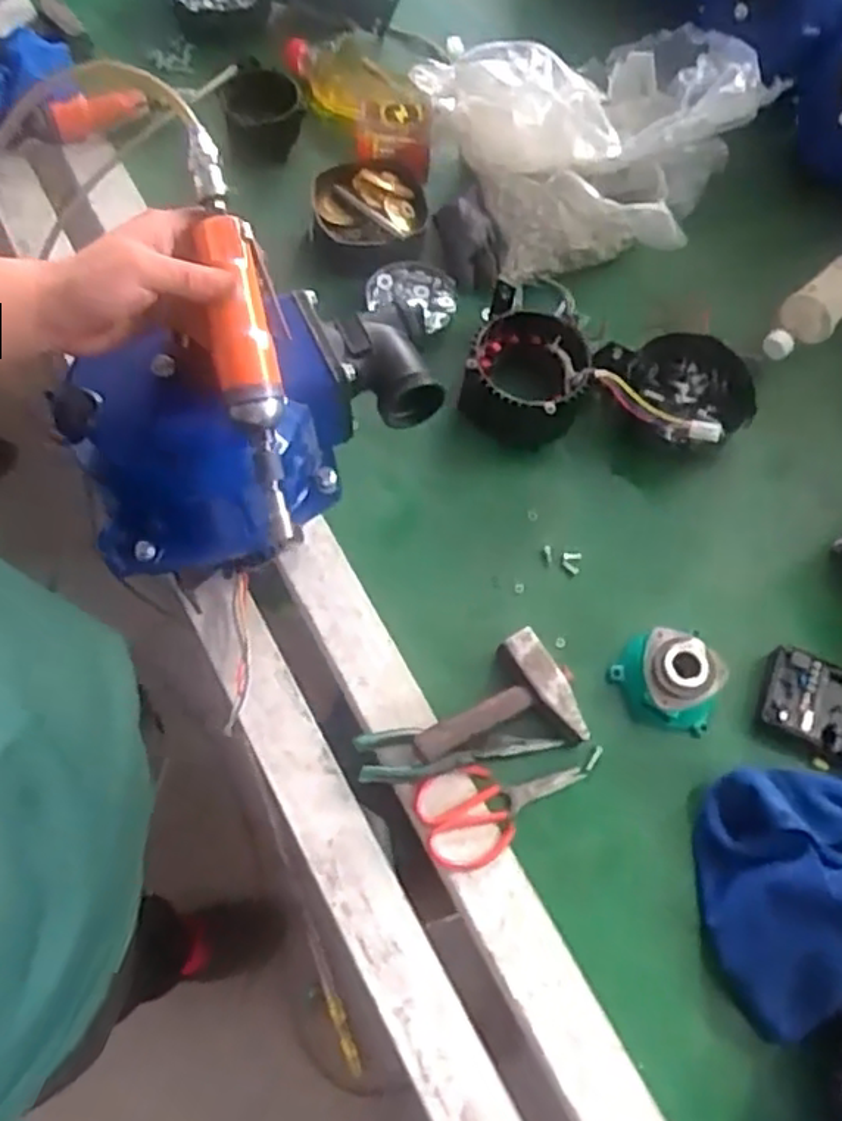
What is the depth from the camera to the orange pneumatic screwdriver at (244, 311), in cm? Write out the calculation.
Edges: (192, 120), (278, 547)
Real size across the line of sight ≈ 30.1 cm
Size in pixels = sqrt((278 - 192)^2 + (547 - 120)^2) = 436 px
Focal length ≈ 850 px
Distance = focal length * real size / size in pixels = 850 * 30.1 / 436 = 58.7 cm
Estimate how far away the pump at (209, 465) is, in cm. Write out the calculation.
Edges: (93, 486), (442, 387)
Real size across the line of sight ≈ 29.7 cm
Size in pixels = sqrt((442 - 93)^2 + (486 - 387)^2) = 363 px
Distance = focal length * real size / size in pixels = 850 * 29.7 / 363 = 69.5 cm
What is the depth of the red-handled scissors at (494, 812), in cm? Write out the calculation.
Edges: (417, 822), (584, 774)
Real size across the line of sight ≈ 16.0 cm
Size in pixels = sqrt((584 - 417)^2 + (822 - 774)^2) = 174 px
Distance = focal length * real size / size in pixels = 850 * 16.0 / 174 = 78.2 cm
